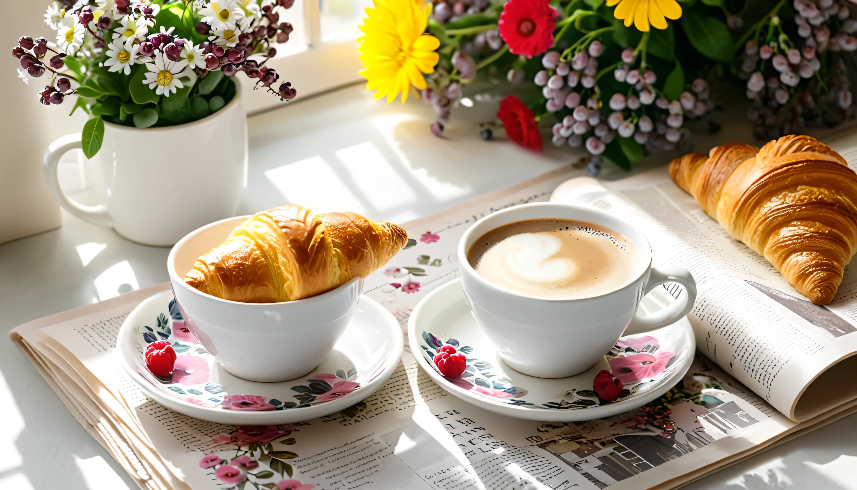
Is the croissant in cup @ (294, 256) in excess of 40cm from the lens?

yes

Looking at this photo, what's the depth of the white planter?

~78cm

What depth does the camera see the white ceramic mug @ (567, 319) at?

~64cm

